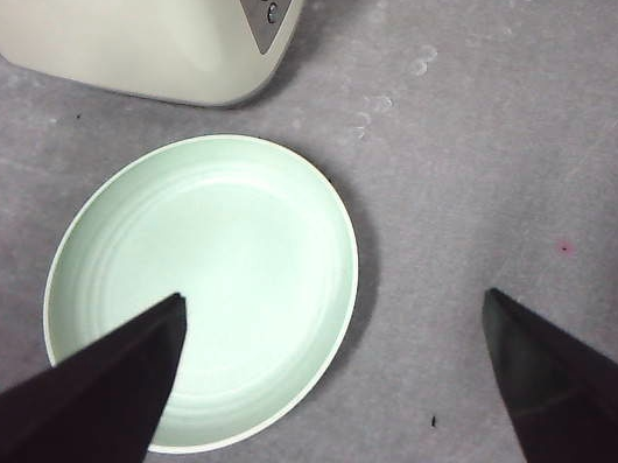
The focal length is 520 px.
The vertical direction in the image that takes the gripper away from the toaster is down.
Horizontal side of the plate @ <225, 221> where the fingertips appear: right
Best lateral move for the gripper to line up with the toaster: left.
